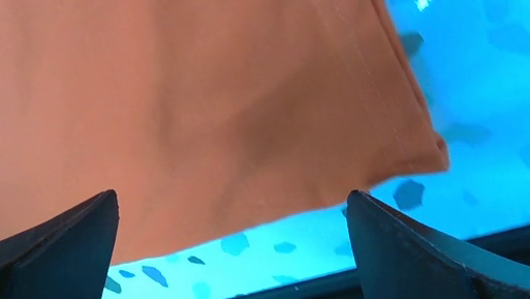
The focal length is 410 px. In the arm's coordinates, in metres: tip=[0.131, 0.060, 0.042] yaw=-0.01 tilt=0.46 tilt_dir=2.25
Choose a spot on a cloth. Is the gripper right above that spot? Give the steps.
Cloth: at (191, 54)
Going straight down, the gripper lands at: (258, 151)
Offset right in the picture ≈ -0.028 m
Offset up in the picture ≈ 0.042 m
Picture right, in the arm's axes = (cos(yaw), sin(yaw)) = (cos(-0.01), sin(-0.01)) = (1.000, -0.010)
Picture up, in the arm's axes = (-sin(yaw), cos(yaw)) = (0.010, 1.000)
Move = offset right × picture right + offset up × picture up = -0.028 × (1.000, -0.010) + 0.042 × (0.010, 1.000) = (-0.028, 0.042) m
Goal = tip + move = (0.131, 0.060) + (-0.028, 0.042) = (0.103, 0.102) m
Distance to move = √((-0.028)² + 0.042²) = 0.050 m
Lined up (within 0.02 m)? 0.050 ≥ 0.02, so no
